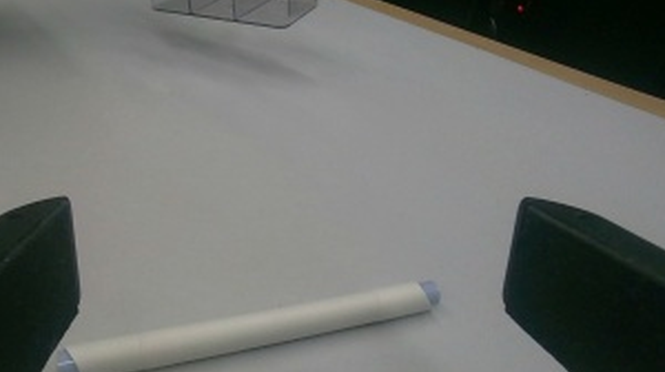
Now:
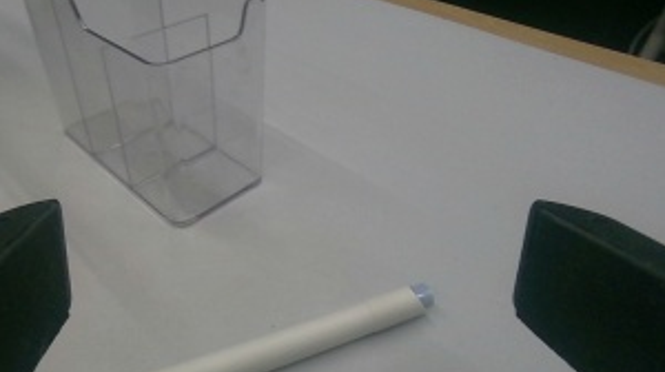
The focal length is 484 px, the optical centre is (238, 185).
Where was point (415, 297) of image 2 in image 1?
[422, 293]
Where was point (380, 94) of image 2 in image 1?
[407, 109]
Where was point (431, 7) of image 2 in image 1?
[467, 38]
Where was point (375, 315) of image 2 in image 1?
[380, 304]
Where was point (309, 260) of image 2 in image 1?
[321, 250]
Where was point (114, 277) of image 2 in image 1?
[132, 245]
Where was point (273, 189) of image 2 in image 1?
[293, 183]
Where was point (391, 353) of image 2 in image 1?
[392, 342]
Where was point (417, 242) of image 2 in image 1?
[429, 246]
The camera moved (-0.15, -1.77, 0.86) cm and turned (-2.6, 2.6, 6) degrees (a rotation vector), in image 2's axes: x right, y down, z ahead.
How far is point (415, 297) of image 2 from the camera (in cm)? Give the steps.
In image 1: (422, 293)
Lens distortion: small
With the camera's turn undone = (422, 293) rotated by (2.6, -2.6, -6) degrees = (405, 250)
Parallax in y = 250 − 297 = -47 px
Pixels from centre = 250 − 185 = 65 px
Depth = (focal length × move down − pixels from centre × move ahead) / parallax = (484 × (-1.77) − 65 × 0.86) / (-47) = (-856.68 − 55.9) / (-47) = -912.58 / (-47) = 19.4 cm
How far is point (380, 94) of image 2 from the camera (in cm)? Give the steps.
In image 1: (407, 109)
Lens distortion: small
With the camera's turn undone = (407, 109) rotated by (2.6, -2.6, -6) degrees = (374, 72)
Parallax in y = 72 − 94 = -22 px
Pixels from centre = 72 − 185 = -113 px
Depth = (focal length × move down − pixels from centre × move ahead) / parallax = (484 × (-1.77) − (-113) × 0.86) / (-22) = (-856.68 − (-97.18)) / (-22) = -759.5 / (-22) = 34.5 cm
